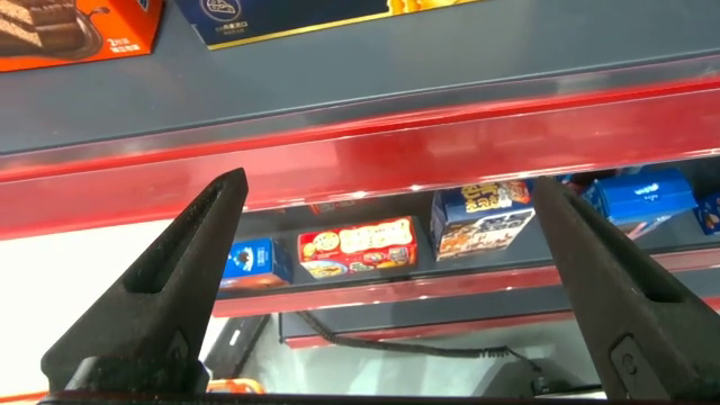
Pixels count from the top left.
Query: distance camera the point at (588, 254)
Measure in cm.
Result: around 9.3 cm
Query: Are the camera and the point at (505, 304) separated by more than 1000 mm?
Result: no
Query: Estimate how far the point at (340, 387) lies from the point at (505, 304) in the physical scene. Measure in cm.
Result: around 45.2 cm
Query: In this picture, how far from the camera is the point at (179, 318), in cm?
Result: around 8.0 cm
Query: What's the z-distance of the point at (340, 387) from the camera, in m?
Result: around 0.914 m
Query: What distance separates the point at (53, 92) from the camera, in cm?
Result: around 17.5 cm
